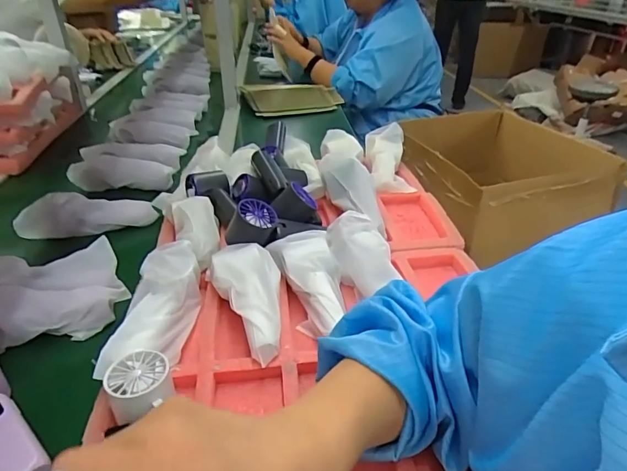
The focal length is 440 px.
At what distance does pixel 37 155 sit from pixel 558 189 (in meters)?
1.172

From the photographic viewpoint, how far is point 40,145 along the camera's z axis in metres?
0.912

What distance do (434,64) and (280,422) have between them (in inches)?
55.14

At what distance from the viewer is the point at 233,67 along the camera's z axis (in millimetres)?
1241

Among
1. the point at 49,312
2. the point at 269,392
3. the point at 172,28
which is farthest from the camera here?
the point at 172,28

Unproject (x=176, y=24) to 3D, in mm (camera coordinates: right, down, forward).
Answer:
(-700, -1074, 2227)

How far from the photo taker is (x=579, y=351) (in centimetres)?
22.1

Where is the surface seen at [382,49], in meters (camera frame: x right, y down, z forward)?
(0.199, -0.539, 1.266)

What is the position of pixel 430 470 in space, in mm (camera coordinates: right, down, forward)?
(92, 186, 347)

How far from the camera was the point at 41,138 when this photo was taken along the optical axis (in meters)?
0.915

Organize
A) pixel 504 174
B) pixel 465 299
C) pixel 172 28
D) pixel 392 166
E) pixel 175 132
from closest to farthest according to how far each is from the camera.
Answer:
1. pixel 465 299
2. pixel 392 166
3. pixel 175 132
4. pixel 504 174
5. pixel 172 28

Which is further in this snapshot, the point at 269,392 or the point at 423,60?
the point at 423,60

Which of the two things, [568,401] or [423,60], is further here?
[423,60]

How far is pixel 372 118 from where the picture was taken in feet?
4.639

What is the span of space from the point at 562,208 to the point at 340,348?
994 mm

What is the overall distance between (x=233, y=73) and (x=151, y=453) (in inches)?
46.29

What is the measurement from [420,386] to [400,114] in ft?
4.185

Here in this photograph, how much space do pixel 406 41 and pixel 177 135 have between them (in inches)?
29.07

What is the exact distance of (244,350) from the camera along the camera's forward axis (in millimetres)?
477

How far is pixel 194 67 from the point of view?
4.475 ft

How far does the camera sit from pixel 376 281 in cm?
51.0

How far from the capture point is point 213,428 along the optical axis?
0.208 meters

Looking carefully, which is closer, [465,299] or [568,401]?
[568,401]
